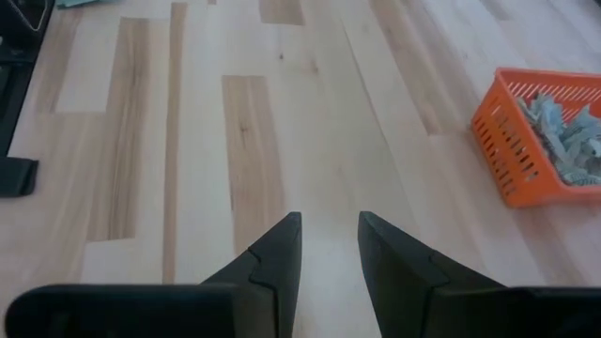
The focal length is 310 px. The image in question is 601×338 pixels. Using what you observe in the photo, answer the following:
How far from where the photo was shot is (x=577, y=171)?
239 mm

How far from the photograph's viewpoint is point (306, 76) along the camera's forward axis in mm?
286

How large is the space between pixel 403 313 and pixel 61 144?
0.799 ft

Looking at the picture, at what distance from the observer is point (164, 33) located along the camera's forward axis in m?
0.28

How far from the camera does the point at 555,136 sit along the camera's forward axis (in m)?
0.23

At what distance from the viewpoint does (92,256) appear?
0.18 meters

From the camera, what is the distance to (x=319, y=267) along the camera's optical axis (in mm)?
202

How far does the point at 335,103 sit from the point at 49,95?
0.23m

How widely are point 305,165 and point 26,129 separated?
0.20 metres

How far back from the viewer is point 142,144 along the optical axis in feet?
0.73

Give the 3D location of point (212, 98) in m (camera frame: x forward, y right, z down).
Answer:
(0.254, -0.074, -0.061)

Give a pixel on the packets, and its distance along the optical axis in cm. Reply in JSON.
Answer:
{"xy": [568, 131], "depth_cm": 24.2}

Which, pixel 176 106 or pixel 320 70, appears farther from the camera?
pixel 320 70

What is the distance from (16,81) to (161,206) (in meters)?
0.15

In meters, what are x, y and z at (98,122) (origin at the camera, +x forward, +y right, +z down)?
(0.225, -0.151, -0.036)

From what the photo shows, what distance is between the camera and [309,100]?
0.891 ft

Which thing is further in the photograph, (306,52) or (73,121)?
(306,52)
